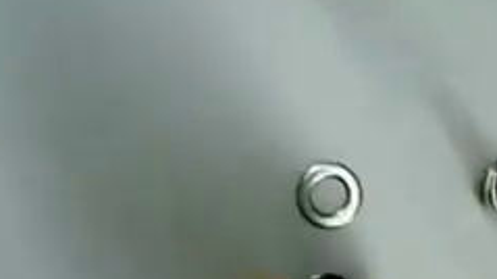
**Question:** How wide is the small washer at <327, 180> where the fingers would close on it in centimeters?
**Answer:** 1.9 centimetres.

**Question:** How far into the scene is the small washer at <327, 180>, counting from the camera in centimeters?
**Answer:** 13.1 centimetres.

